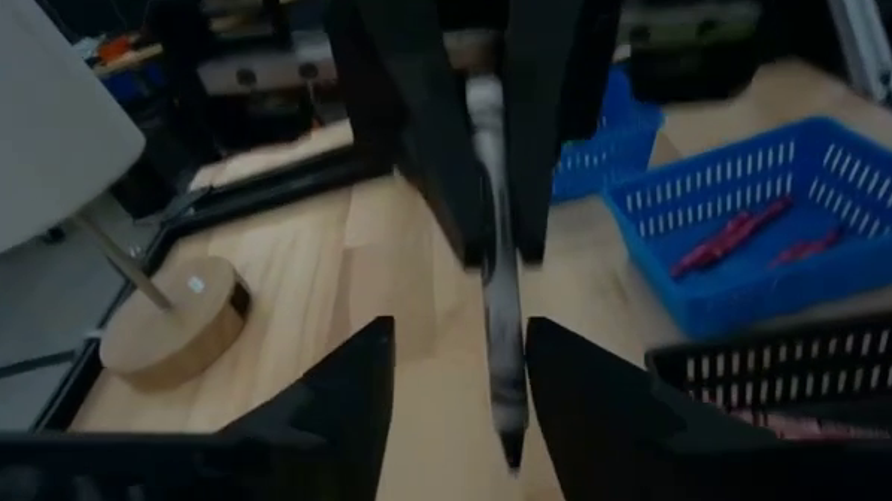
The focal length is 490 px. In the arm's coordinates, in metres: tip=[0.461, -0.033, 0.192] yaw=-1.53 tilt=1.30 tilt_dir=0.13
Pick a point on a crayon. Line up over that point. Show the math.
Crayon: at (495, 269)
Spot straight below the gripper: below the picture
Error right in the picture ≈ 0.011 m
Error up in the picture ≈ 0.004 m
Picture right, in the arm's axes = (cos(yaw), sin(yaw)) = (cos(-1.53), sin(-1.53)) = (0.041, -0.999)
Picture up, in the arm's axes = (-sin(yaw), cos(yaw)) = (0.999, 0.041)
Move = error right × picture right + error up × picture up = 0.011 × (0.041, -0.999) + 0.004 × (0.999, 0.041) = (0.004, -0.011) m
Target = tip + move = (0.461, -0.033) + (0.004, -0.011) = (0.465, -0.044) m
Length of the move = √(0.004² + (-0.011)²) = 0.012 m
Lined up already (within 0.02 m)? 0.012 < 0.02, so yes
